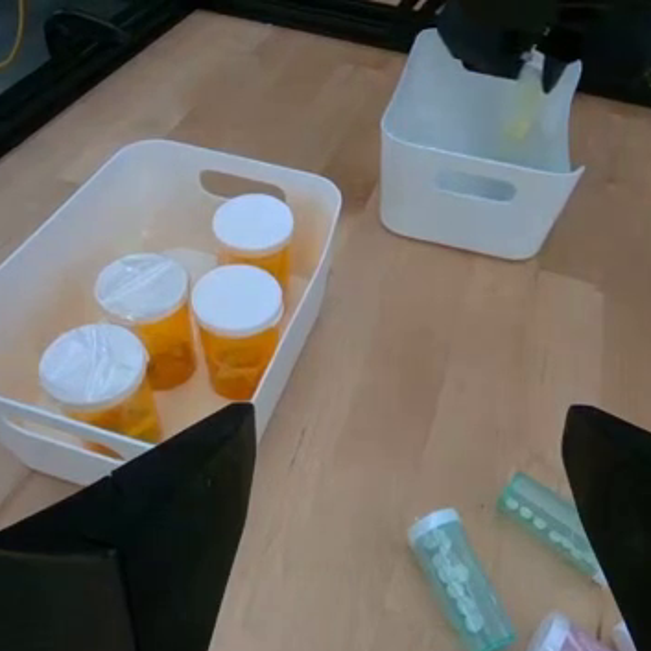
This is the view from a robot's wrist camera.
Tell me which way, left or right, the TCP should go for the yellow bottle at (141, 284).
left

Would moving the gripper 110 mm in its pointing direction leave it still before the yellow bottle at (141, 284)? True or false?
true

